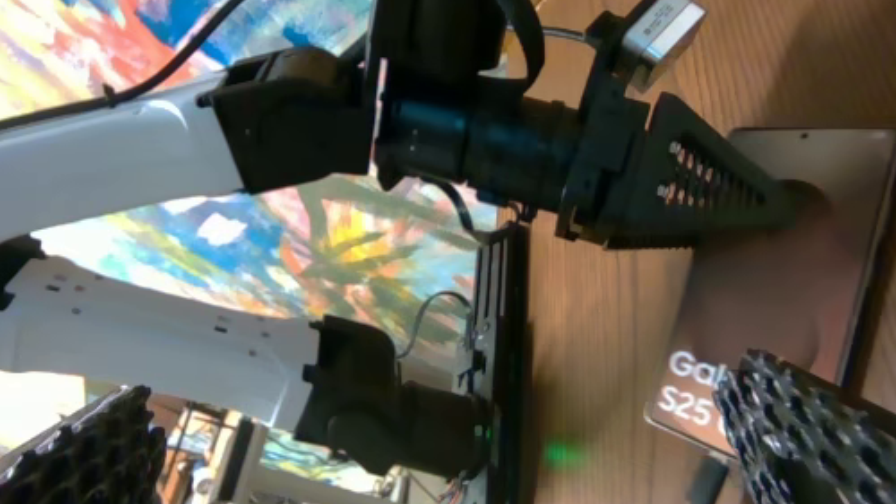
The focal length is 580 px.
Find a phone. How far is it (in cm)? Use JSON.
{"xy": [778, 282], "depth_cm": 27.0}
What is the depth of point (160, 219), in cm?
139.6
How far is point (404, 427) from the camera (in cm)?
40.5
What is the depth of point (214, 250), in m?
1.463
